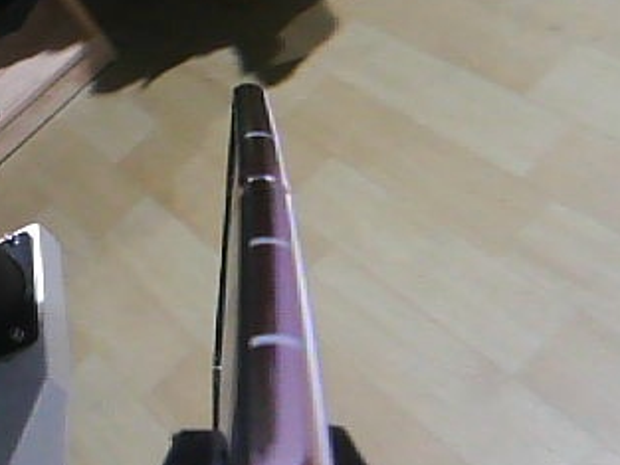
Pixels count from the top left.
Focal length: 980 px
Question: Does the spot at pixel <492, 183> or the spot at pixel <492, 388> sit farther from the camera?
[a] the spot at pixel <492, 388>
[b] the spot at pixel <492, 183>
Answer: [b] the spot at pixel <492, 183>

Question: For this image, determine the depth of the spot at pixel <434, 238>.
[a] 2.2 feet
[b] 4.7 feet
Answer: [b] 4.7 feet

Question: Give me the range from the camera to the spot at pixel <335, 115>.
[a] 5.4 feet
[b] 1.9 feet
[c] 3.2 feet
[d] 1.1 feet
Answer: [a] 5.4 feet

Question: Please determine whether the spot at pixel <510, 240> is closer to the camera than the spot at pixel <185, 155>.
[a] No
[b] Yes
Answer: [b] Yes

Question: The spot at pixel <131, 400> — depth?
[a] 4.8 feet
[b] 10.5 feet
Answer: [a] 4.8 feet

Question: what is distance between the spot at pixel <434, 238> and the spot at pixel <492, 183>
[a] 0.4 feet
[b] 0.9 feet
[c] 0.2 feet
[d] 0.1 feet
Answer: [a] 0.4 feet

